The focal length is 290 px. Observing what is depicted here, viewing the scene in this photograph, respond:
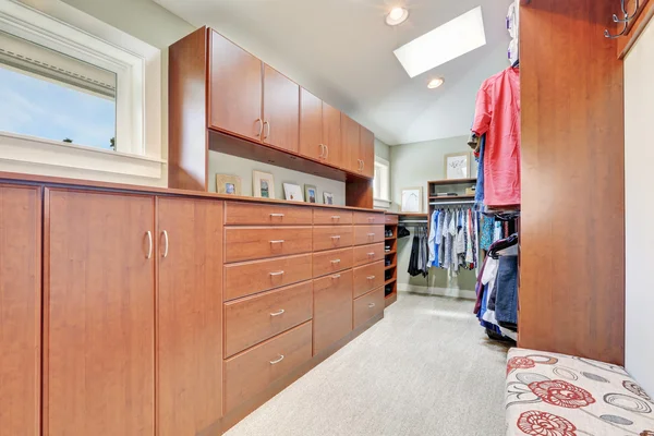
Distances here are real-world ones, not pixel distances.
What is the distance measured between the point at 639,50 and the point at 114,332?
2184 mm

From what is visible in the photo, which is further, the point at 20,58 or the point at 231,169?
the point at 231,169

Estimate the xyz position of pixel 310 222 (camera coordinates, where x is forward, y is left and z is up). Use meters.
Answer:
(2.07, 0.12, -0.04)

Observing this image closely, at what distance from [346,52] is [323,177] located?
3.92 ft

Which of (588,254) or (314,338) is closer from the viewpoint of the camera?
(588,254)

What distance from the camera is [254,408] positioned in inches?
64.9

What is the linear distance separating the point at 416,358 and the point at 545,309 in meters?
1.25

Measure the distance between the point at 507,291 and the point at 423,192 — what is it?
2.65 metres

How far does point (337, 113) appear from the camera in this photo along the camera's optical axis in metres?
2.71

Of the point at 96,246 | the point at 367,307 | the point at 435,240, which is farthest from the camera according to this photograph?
the point at 435,240

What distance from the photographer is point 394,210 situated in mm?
4730

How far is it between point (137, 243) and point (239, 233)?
19.4 inches

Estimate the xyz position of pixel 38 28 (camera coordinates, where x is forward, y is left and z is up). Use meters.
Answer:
(1.31, 1.30, 0.86)

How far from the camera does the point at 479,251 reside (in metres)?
4.01

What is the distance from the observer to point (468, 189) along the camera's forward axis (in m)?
4.02

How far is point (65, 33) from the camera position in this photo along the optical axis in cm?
138

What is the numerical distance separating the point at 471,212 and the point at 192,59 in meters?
3.62

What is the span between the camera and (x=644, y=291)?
1.03 meters

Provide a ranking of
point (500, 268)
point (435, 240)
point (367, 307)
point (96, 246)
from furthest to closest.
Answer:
point (435, 240)
point (367, 307)
point (500, 268)
point (96, 246)

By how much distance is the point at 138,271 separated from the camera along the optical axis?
44.8 inches

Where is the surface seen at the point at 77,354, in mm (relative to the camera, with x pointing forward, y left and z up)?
(977, 842, -463)

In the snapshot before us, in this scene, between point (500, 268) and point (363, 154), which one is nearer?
point (500, 268)

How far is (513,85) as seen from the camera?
1.67 m
